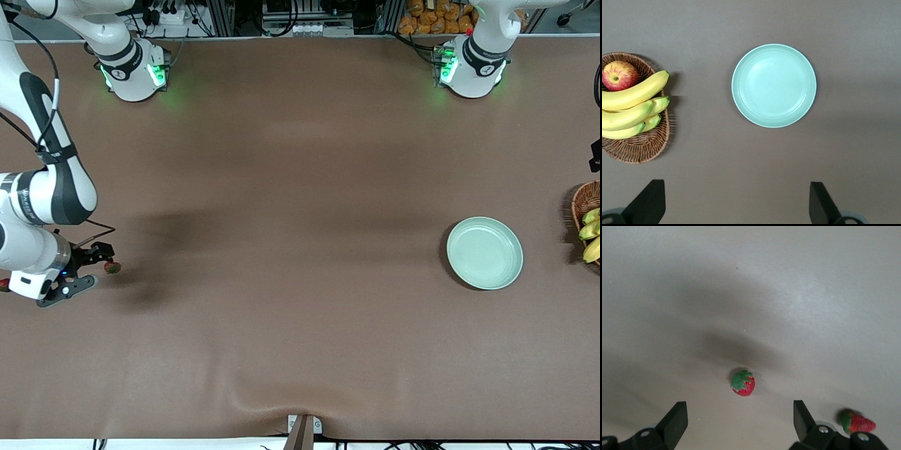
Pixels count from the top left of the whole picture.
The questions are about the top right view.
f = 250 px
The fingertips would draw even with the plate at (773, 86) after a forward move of 17.4 in.
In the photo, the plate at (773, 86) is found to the right of the gripper.
